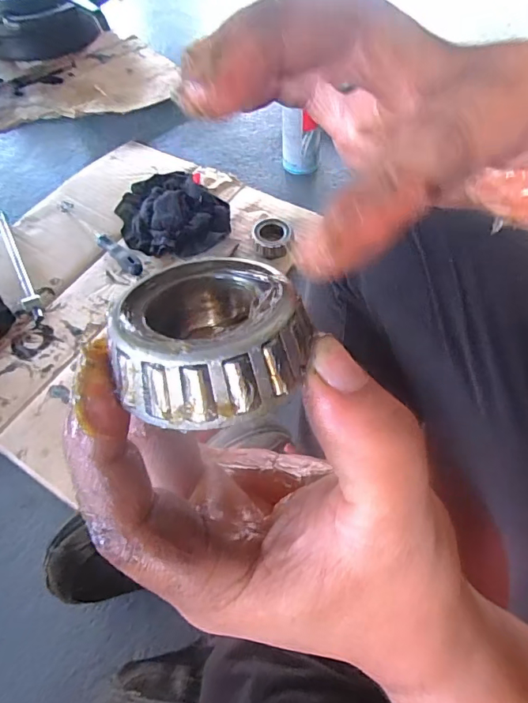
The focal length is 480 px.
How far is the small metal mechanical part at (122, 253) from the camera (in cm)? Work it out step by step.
Endpoints: (96, 236), (141, 274)
Actual size: about 9.2 cm
Apparent size = sqrt((141 - 96)^2 + (274 - 236)^2) = 59 px
Depth = focal length * actual size / apparent size = 480 * 9.2 / 59 = 74.8 cm
